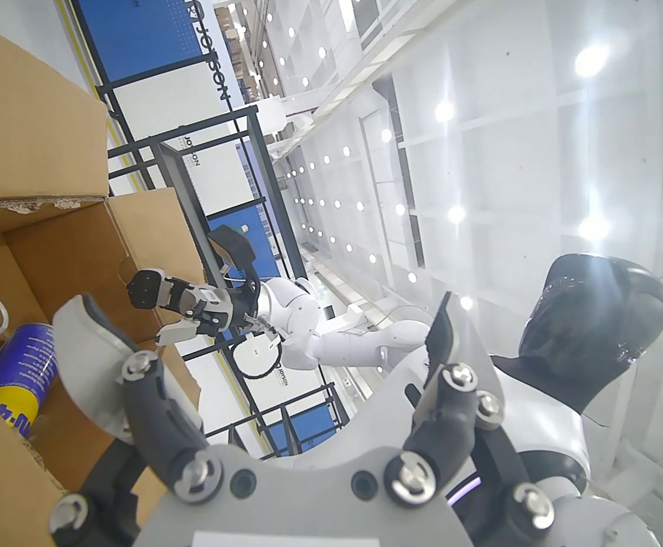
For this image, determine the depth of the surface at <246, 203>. around 3.076 metres
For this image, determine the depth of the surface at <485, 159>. around 4.591 metres
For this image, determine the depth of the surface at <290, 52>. around 5.837 metres
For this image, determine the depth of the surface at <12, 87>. around 0.175 metres
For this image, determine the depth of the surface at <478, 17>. around 4.106 metres
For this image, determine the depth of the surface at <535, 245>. around 4.344 metres
